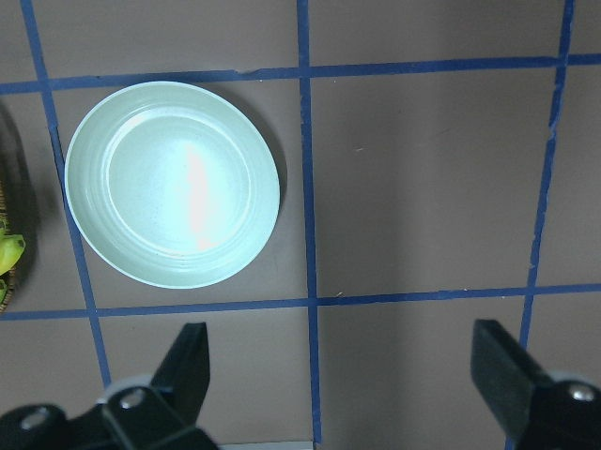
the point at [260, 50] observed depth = 399 mm.
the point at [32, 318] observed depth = 478 mm.
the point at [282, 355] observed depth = 501 mm.
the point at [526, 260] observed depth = 472 mm.
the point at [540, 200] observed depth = 451 mm.
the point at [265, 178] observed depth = 421 mm.
